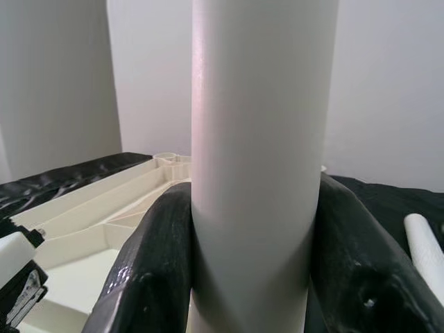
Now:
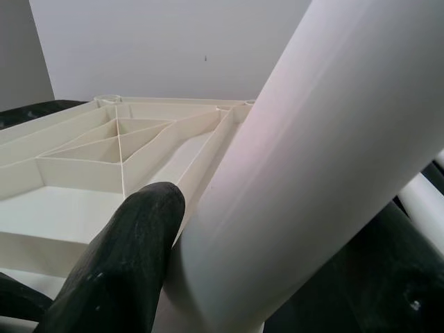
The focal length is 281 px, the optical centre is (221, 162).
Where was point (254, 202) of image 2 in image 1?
out of view
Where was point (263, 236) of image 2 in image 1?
out of view
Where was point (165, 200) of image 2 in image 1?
on the gripper
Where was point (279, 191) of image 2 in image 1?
out of view
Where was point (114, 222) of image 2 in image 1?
on the gripper
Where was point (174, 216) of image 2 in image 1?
on the gripper
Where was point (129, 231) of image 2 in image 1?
on the gripper
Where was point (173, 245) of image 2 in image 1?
on the gripper
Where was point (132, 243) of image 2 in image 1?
on the gripper
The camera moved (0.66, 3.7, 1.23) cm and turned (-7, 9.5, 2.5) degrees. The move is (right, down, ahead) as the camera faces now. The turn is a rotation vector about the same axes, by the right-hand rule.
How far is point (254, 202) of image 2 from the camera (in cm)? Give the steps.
Match in image 1: out of view, so can't triangulate
Depth ~ 6.0 cm
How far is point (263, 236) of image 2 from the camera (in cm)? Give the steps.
Match in image 1: out of view, so can't triangulate
Depth ~ 6.1 cm
